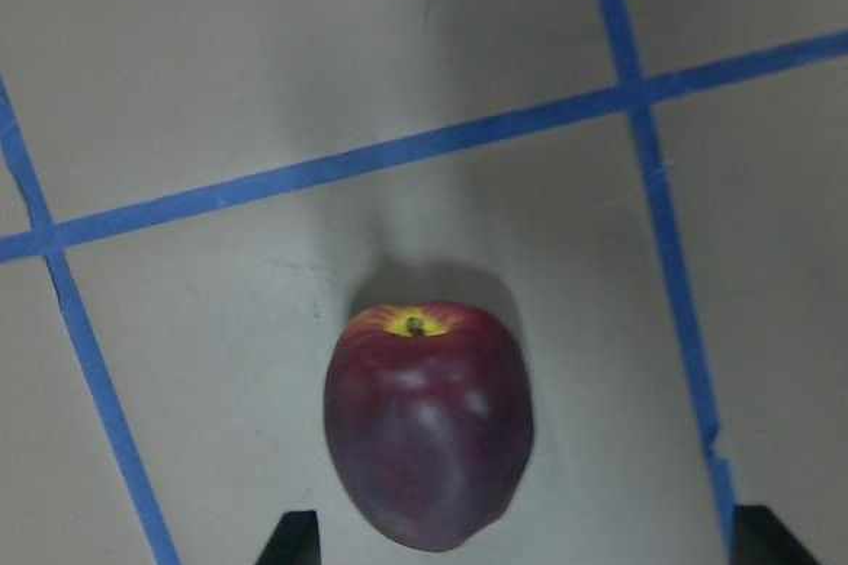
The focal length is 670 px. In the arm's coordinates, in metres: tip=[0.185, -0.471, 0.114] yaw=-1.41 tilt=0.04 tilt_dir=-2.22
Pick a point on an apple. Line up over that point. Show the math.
Apple: pixel (429, 426)
Where the gripper would land: (500, 418)
Gap right in the picture ≈ -0.024 m
Gap up in the picture ≈ 0.000 m
Picture right, in the arm's axes = (cos(yaw), sin(yaw)) = (cos(-1.41), sin(-1.41)) = (0.160, -0.987)
Picture up, in the arm's axes = (-sin(yaw), cos(yaw)) = (0.987, 0.160)
Move = gap right × picture right + gap up × picture up = -0.024 × (0.160, -0.987) + 0.000 × (0.987, 0.160) = (-0.004, 0.024) m
Goal = tip + move = (0.185, -0.471) + (-0.004, 0.024) = (0.181, -0.447) m
Distance to move = √((-0.004)² + 0.024²) = 0.024 m
Lined up before moving (within 0.02 m)? 0.024 ≥ 0.02, so no
